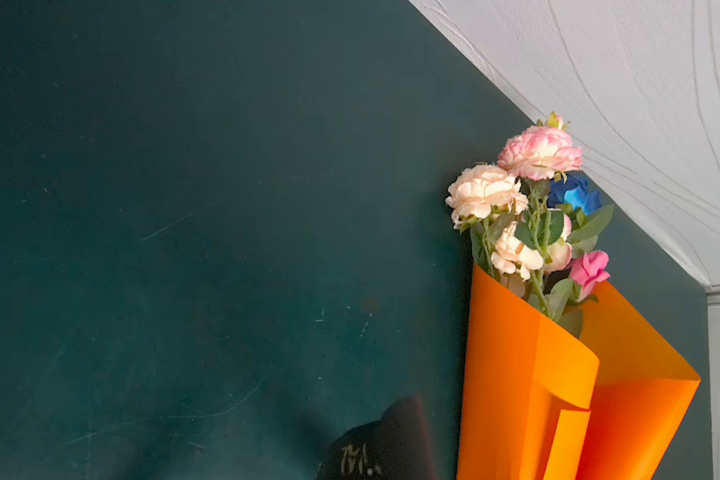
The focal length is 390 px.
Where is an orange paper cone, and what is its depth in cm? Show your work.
Position in the image: (572, 409)
Opposite edges: (460, 442), (660, 458)
Apparent span = √((660 − 460)² + (458 − 442)²) = 201 px
True span ≈ 15.8 cm
Depth = focal length × true span / apparent span = 390 × 15.8 / 201 = 30.7 cm
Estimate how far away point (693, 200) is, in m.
0.56
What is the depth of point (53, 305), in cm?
20.4
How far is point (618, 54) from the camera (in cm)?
39.1
